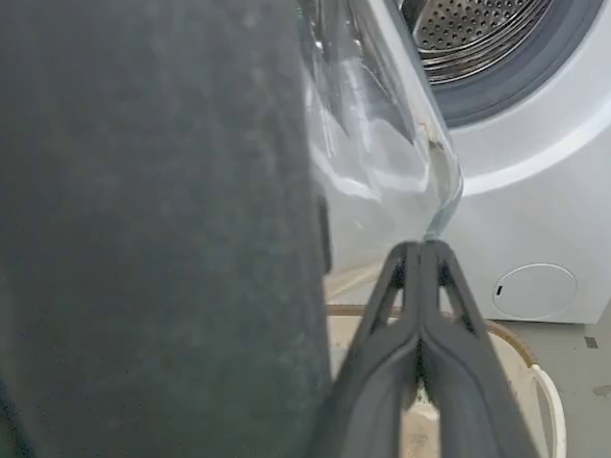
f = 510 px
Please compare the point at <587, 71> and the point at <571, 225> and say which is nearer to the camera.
The point at <587, 71>.
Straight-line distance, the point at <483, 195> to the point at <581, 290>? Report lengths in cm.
22.0 cm.
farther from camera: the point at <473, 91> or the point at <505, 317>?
The point at <505, 317>.
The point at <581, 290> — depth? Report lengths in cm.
62.1 cm.
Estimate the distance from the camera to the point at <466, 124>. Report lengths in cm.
51.6 cm.
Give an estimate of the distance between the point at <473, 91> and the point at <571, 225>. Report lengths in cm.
20.6 cm.
